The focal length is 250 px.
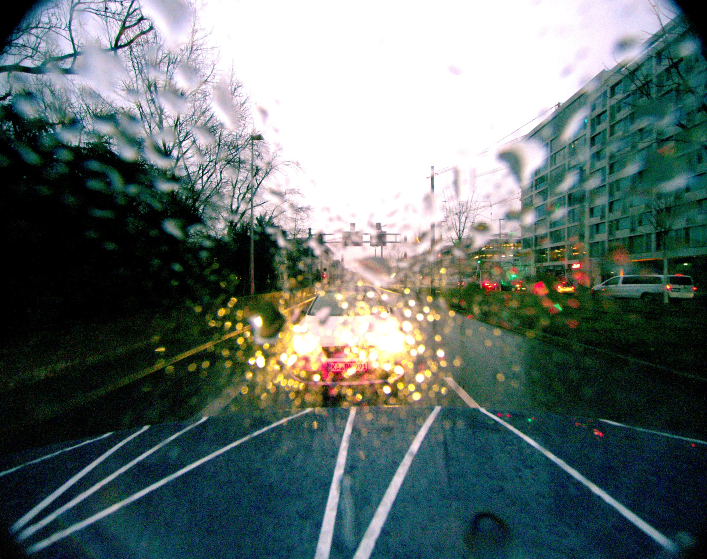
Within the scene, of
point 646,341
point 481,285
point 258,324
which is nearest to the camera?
point 646,341

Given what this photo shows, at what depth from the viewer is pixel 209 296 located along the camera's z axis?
12.3 meters

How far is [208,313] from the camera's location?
778 cm

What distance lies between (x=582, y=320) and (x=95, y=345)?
1307 centimetres

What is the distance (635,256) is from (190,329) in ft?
164

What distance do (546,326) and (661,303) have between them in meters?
12.3

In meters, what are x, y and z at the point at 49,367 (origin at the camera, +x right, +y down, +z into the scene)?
(-4.60, 1.28, 3.74)

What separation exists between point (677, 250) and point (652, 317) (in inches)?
1333

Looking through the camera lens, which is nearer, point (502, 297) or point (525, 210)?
point (502, 297)

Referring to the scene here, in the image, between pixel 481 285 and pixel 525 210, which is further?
pixel 525 210

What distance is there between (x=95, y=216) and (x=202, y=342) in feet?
17.6

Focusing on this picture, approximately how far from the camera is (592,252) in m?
39.9

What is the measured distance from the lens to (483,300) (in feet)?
51.6

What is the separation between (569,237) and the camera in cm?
4631

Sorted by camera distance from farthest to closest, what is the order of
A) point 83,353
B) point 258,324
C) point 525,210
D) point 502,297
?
point 525,210 > point 502,297 > point 258,324 > point 83,353

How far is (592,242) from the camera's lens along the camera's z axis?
3968cm

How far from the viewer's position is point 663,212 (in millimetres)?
14121

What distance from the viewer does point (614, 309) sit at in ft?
37.0

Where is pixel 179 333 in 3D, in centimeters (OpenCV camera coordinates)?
(-459, 133, 649)

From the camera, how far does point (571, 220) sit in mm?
45819

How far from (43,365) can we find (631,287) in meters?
27.2

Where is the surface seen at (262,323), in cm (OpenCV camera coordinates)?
(-363, 162, 976)
